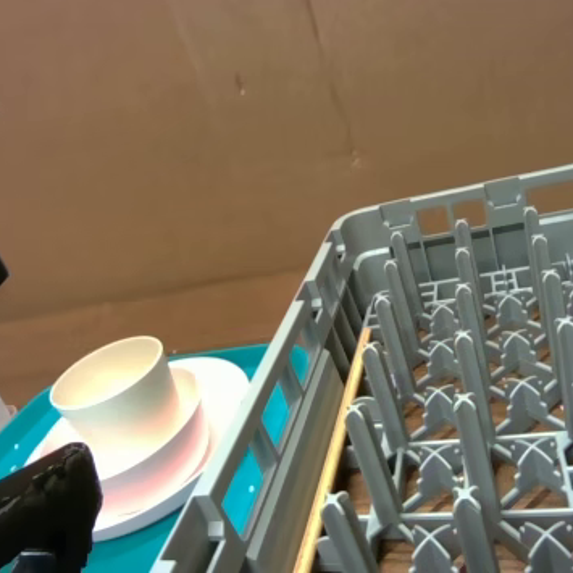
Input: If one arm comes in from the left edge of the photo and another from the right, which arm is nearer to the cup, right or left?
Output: Left
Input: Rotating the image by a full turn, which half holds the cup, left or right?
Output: Left
